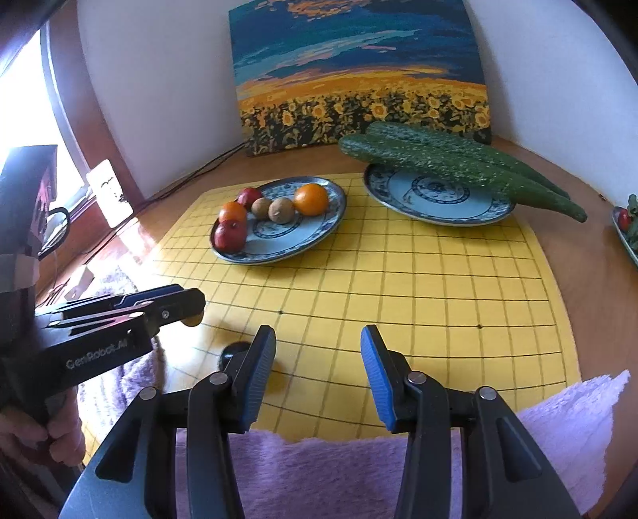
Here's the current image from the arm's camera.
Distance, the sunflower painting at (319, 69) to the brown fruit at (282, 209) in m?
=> 0.334
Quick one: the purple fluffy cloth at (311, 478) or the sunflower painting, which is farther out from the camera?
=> sunflower painting
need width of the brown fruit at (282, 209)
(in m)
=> 0.026
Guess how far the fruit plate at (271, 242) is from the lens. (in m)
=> 0.232
